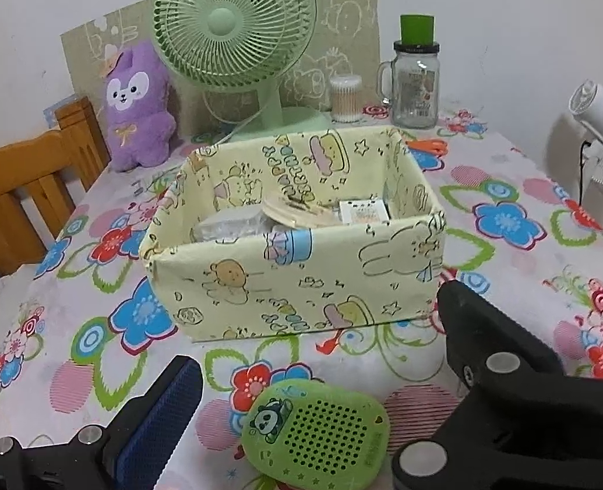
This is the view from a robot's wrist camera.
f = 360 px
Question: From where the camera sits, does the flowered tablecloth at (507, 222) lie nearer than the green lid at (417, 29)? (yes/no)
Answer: yes

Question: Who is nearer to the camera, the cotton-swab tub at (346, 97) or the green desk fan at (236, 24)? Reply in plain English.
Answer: Looks like the green desk fan.

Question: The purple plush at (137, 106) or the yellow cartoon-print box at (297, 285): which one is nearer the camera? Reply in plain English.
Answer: The yellow cartoon-print box, by the look of it.

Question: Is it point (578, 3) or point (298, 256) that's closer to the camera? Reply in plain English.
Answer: Point (298, 256) is nearer.

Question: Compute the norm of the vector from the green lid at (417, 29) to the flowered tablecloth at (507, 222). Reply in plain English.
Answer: ~321 mm

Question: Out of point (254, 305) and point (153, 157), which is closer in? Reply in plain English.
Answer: It's point (254, 305).

